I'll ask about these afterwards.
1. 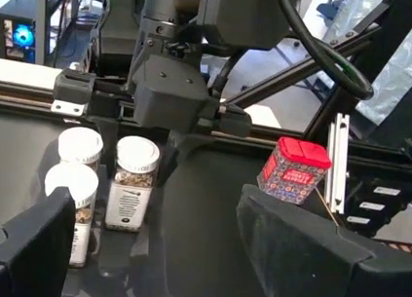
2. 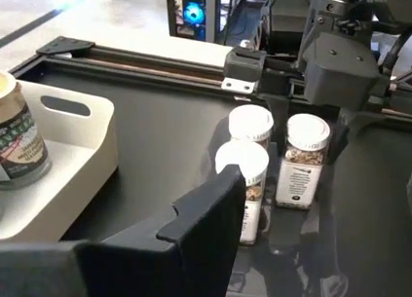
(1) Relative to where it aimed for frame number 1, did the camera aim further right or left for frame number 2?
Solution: left
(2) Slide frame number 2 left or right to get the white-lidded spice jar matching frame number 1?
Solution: left
